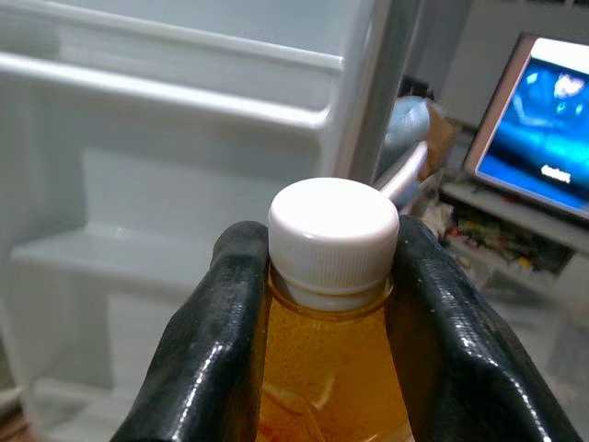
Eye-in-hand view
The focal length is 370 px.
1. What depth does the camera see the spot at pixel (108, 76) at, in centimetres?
28.4 cm
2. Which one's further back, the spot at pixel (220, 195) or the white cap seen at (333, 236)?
The spot at pixel (220, 195)
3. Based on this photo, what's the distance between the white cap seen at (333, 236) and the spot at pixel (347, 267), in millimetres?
7 mm
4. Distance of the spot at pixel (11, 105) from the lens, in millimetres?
361 mm
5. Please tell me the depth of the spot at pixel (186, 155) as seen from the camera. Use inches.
14.5 in
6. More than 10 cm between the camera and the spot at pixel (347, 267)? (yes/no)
No
